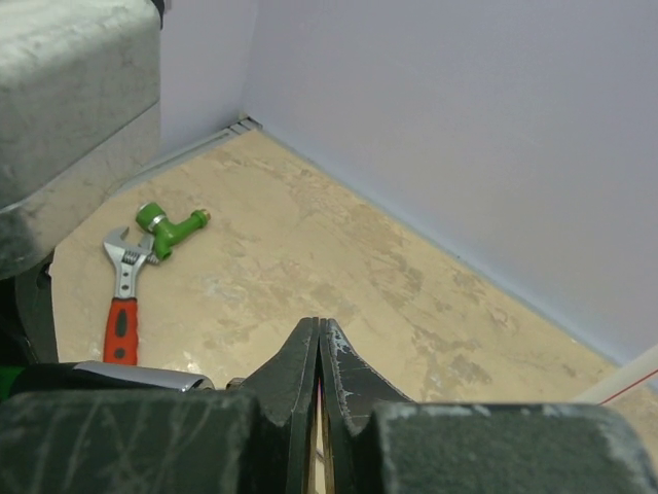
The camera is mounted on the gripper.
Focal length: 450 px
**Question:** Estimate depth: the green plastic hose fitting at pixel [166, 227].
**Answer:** 0.621 m

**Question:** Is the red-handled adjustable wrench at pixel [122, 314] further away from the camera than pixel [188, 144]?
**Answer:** No

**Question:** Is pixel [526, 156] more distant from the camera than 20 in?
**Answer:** Yes

